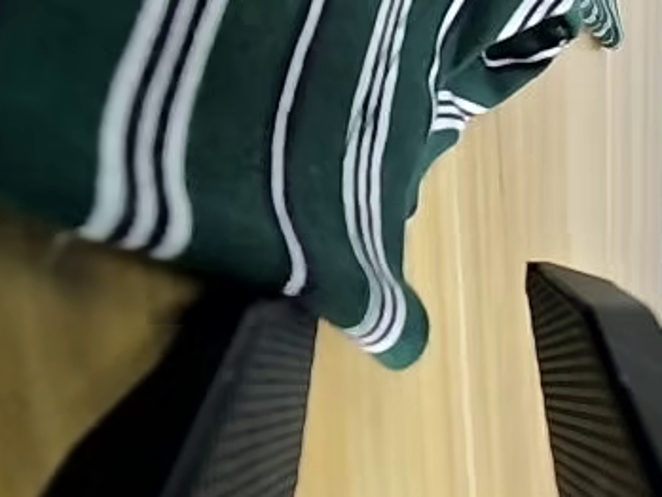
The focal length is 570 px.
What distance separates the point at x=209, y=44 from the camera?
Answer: 3 in
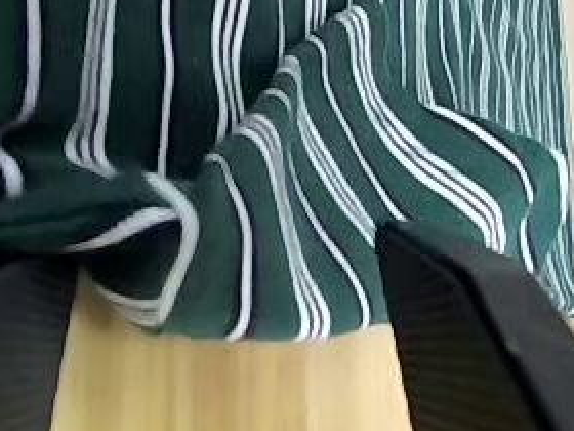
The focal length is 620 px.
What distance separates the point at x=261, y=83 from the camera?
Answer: 6 in
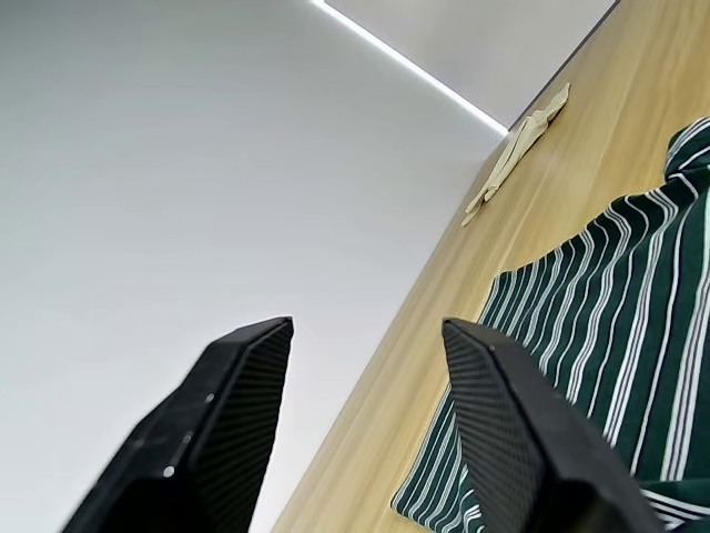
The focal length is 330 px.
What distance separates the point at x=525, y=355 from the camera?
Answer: 3 in
